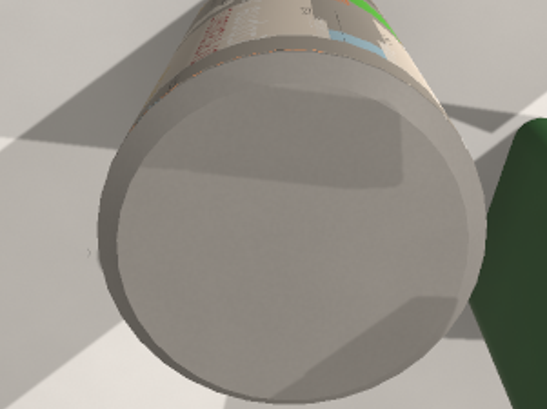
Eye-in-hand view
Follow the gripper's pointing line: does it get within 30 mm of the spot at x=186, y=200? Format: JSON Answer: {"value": true}
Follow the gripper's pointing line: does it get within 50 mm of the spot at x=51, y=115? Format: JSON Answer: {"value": false}
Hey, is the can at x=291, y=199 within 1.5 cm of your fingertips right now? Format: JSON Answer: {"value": false}
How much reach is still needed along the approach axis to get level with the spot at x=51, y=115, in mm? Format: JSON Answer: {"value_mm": 143}
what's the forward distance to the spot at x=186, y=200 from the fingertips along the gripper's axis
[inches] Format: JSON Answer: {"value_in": 1.0}
